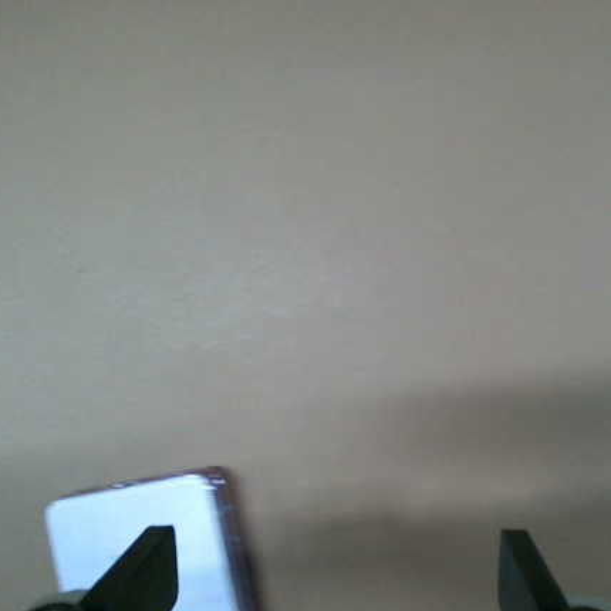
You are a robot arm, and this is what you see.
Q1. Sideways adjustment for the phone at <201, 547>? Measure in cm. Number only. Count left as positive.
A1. 6.2

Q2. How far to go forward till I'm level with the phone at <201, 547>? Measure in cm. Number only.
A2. 5.6

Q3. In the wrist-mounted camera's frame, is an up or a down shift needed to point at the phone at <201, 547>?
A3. down

